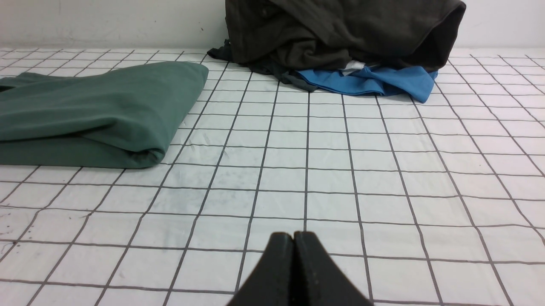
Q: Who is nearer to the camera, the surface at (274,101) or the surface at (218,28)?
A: The surface at (274,101).
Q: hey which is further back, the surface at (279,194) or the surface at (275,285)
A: The surface at (279,194).
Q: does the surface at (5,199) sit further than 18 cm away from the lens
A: Yep.
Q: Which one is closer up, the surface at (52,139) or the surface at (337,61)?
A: The surface at (52,139).
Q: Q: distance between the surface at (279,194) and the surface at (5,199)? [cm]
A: 26.3 cm.
